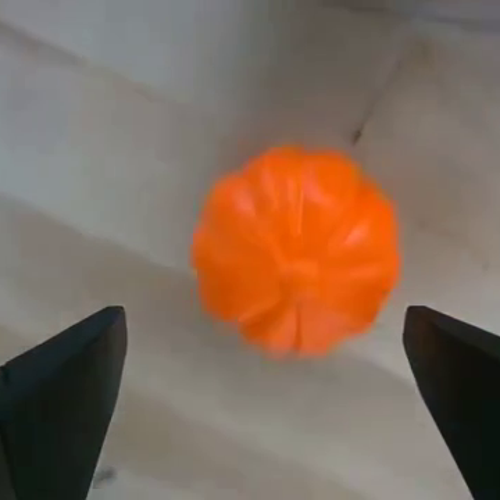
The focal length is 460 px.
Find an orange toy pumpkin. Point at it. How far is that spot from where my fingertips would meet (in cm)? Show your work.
Where the fingertips would meet: pixel (279, 326), depth ≈ 10.9 cm
Orange toy pumpkin: pixel (295, 252), depth ≈ 10.4 cm
Ahead = object depth − fingertip depth = 10.4 − 10.9 = -0.5 cm
Right of the fingertips ≈ 0.3 cm
Down from the fingertips ≈ -1.8 cm
Total distance = √(ahead² + right² + down²) = √((-0.5)² + 0.3² + (-1.8)²) = 1.9 cm
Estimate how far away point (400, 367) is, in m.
0.145
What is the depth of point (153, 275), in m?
0.146
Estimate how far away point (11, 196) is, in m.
0.144
